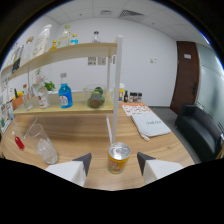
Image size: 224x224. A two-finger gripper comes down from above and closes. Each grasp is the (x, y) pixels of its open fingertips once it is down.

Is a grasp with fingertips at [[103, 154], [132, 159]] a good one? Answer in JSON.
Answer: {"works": true}

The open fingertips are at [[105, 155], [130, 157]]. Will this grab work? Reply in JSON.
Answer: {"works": true}

